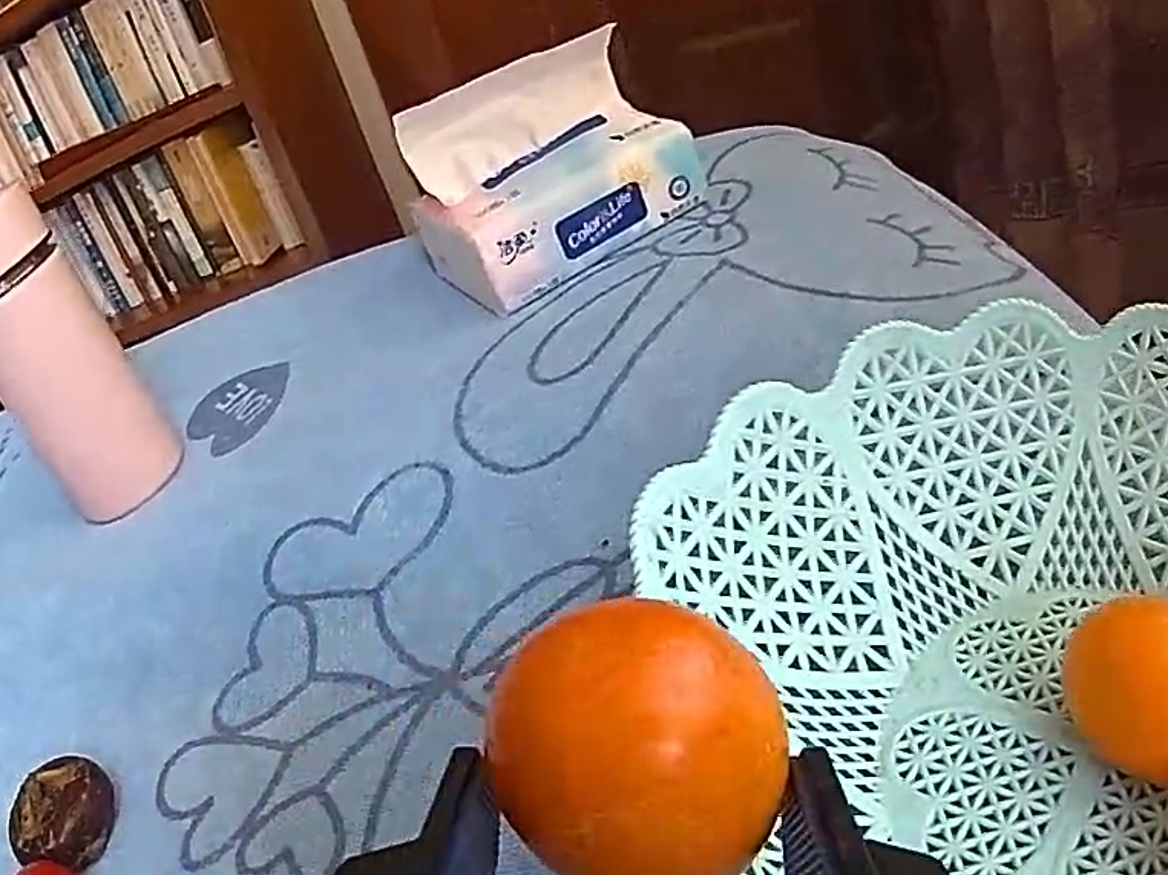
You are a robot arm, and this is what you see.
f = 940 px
How much is the width of the orange at (638, 728)?
=> About 3.6cm.
What is the depth value of the orange at (638, 728)?
=> About 10.0cm.
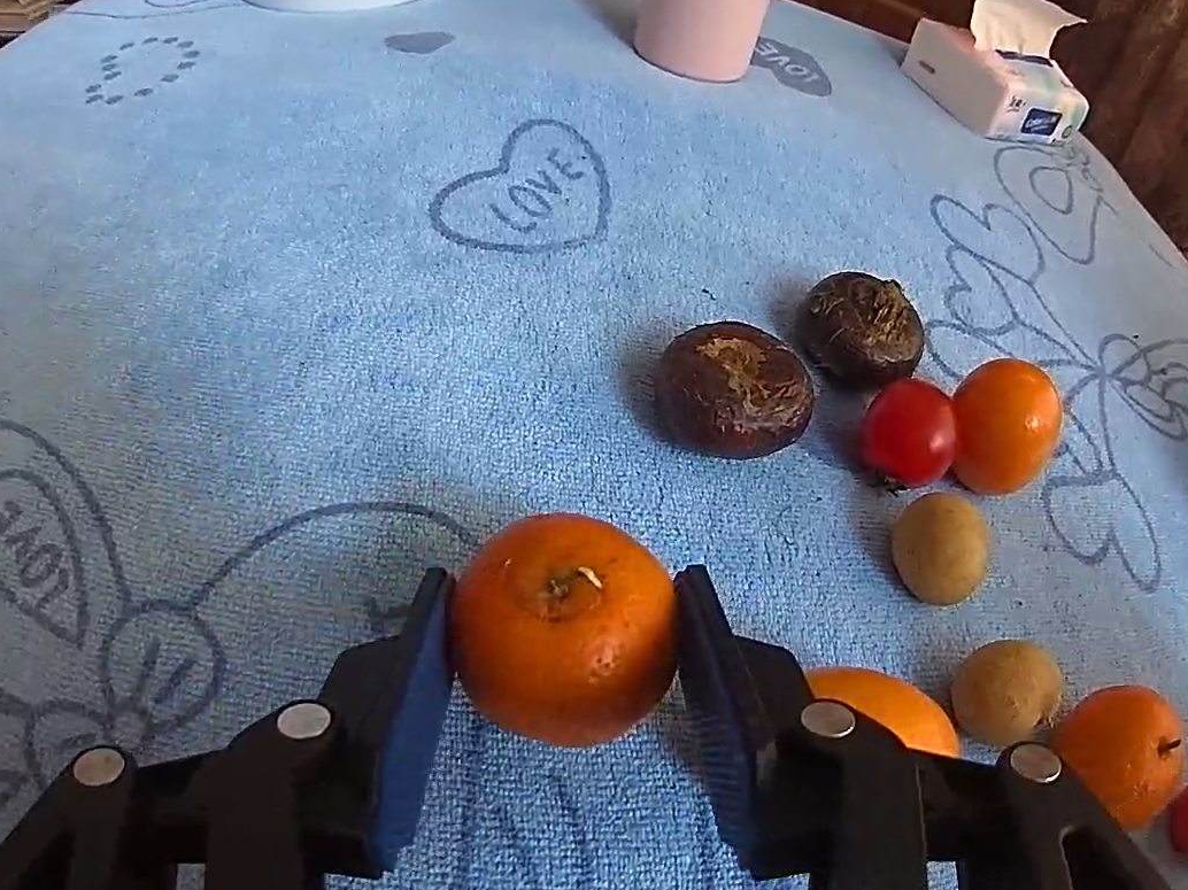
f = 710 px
How much is the width of the big orange at (562, 609)?
=> About 3.4cm.
What is the depth value of the big orange at (562, 609)?
=> About 9.9cm.
